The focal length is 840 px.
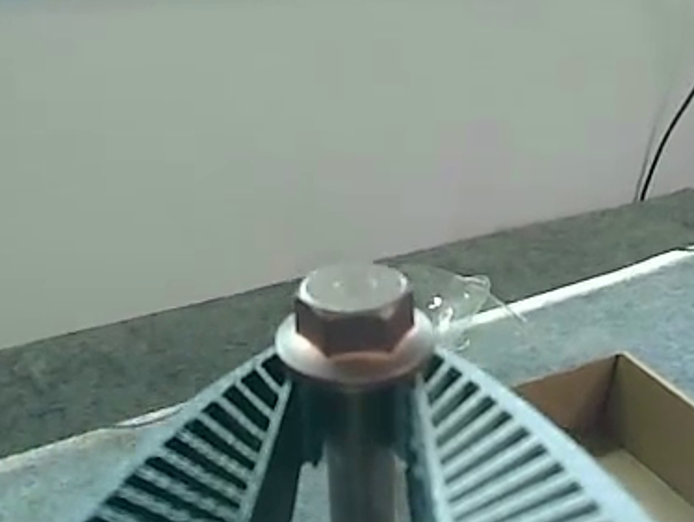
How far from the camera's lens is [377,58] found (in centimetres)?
55.1

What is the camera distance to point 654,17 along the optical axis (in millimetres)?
669

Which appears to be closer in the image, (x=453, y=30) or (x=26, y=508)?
(x=26, y=508)

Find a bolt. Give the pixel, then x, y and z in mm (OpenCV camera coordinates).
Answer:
(359, 316), at (2, 7, 112)

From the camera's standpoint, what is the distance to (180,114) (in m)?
0.497

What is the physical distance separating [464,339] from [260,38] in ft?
0.740

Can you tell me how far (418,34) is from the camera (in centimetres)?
56.0

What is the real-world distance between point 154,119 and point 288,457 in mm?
406

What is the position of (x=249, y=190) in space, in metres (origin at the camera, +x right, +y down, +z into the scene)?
(-0.063, -0.046, 0.544)

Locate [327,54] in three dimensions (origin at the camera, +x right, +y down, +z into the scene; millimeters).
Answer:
(-13, -132, 531)

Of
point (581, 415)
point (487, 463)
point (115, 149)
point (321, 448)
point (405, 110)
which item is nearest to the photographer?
point (487, 463)

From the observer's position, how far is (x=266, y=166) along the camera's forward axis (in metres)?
0.543

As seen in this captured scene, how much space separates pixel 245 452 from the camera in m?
0.106

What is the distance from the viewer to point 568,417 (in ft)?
1.427

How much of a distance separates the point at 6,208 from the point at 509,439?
0.425m

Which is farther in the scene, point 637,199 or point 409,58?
point 637,199

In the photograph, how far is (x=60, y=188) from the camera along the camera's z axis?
0.480 metres

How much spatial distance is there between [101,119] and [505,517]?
1.404ft
